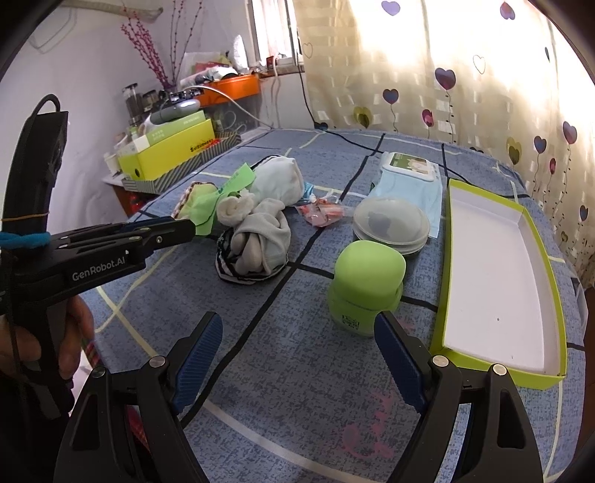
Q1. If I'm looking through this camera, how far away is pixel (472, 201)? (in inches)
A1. 10.8 in

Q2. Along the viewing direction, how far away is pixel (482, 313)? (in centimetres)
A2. 16.1 cm

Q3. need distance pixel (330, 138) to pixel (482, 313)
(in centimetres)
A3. 52.5 cm

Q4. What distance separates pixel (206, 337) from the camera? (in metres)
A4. 0.089 m

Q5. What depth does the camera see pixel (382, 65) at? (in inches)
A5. 16.3 in

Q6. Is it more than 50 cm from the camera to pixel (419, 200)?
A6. no

